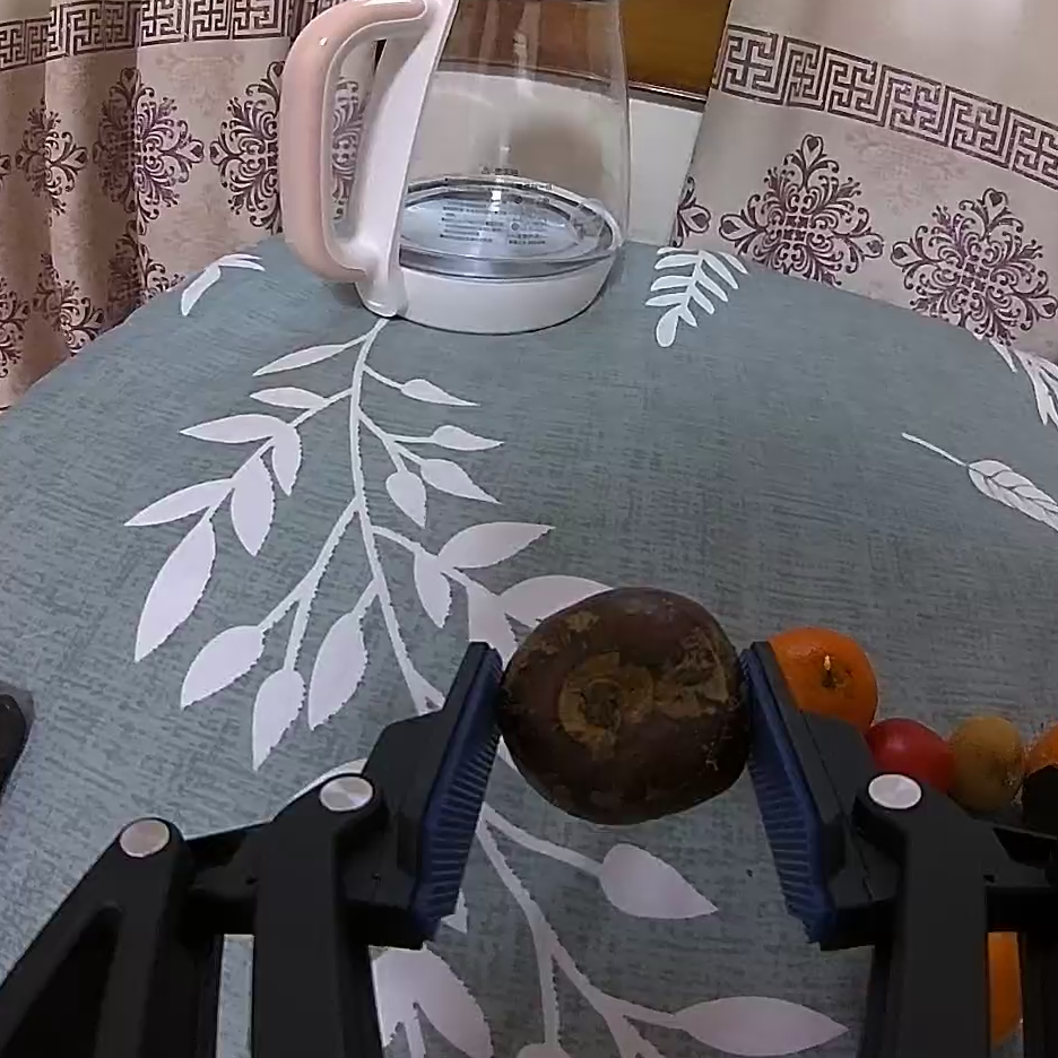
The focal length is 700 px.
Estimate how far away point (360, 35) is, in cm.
22.1
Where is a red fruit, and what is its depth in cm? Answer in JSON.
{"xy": [901, 745], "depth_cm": 16.4}
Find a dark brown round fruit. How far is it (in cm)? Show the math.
Position in the image: (624, 704)
Edges: (504, 738), (740, 675)
Size in the image = sqrt((740 - 504)**2 + (738 - 675)**2) = 244 px
True size ~ 4.0 cm
Depth = focal length * true size / size in the image = 700 * 4.0 / 244 = 11.5 cm
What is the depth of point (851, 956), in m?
0.135
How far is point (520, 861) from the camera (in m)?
0.144
